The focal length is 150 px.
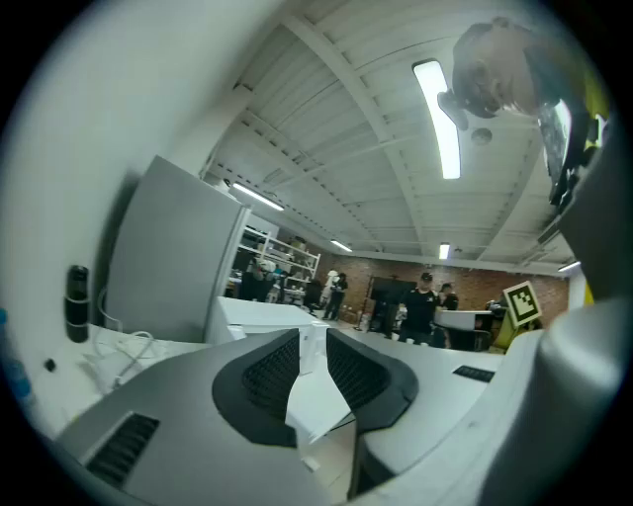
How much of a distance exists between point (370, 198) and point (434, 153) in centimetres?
146.9

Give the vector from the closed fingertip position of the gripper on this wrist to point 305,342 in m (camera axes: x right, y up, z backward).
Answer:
(-0.060, -0.342, -0.491)

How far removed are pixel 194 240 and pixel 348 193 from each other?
277.0 cm

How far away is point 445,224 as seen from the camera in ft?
8.88

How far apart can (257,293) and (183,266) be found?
5.253 ft

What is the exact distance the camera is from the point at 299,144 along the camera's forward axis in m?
1.87

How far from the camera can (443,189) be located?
1.83 m

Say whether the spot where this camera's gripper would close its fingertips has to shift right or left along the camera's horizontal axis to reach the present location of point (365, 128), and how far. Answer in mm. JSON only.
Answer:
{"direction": "right", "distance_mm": 552}

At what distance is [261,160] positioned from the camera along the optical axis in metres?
2.36

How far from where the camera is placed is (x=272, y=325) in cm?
49.0

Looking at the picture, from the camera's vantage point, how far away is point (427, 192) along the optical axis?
2044mm

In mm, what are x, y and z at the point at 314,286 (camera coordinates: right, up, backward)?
(-84, -948, -4219)

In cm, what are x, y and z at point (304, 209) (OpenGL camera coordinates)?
(-35.4, 122.3, -401.6)

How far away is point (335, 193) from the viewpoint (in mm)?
2907

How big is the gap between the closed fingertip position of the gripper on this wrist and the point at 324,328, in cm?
59.6

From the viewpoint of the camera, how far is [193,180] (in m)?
0.51

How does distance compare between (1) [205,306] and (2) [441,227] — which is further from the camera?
(2) [441,227]

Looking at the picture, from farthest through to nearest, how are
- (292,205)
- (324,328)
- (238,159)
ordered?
(292,205) → (238,159) → (324,328)

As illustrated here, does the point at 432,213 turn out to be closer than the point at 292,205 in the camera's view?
Yes

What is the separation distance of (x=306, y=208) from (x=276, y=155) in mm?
1938

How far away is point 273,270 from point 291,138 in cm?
189.2

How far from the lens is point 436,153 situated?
1.33 meters

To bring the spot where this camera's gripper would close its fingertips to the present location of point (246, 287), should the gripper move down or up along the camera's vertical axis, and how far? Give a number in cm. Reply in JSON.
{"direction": "down", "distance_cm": 42.6}

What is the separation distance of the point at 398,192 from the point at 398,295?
2940 mm

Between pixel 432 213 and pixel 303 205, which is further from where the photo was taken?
pixel 303 205

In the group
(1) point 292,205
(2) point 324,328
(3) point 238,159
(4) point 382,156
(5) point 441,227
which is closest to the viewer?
(2) point 324,328

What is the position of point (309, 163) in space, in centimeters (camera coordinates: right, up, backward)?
(-12.9, 147.0, -222.8)
